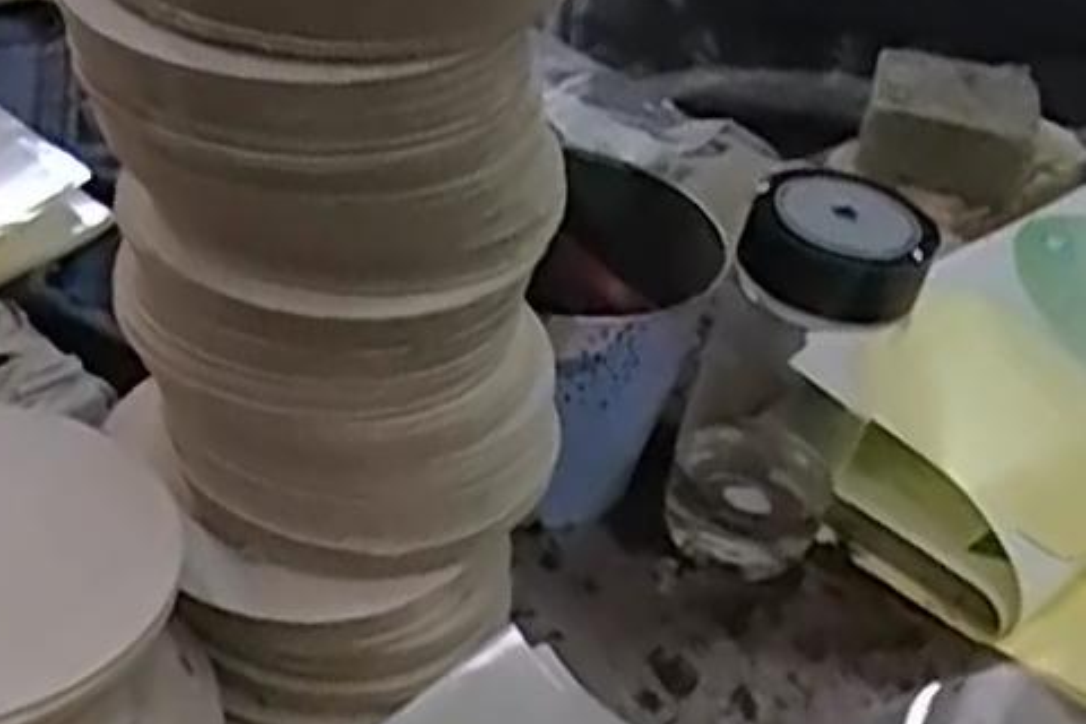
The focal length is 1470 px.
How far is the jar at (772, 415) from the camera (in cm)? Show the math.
Endpoints: (861, 175), (698, 563)
Actual size ≈ 19.4 cm
Size in the image = √((861 - 698)² + (563 - 175)²) = 421 px
Distance from the camera = focal length · actual size / size in the image = 1470 · 19.4 / 421 = 67.7 cm
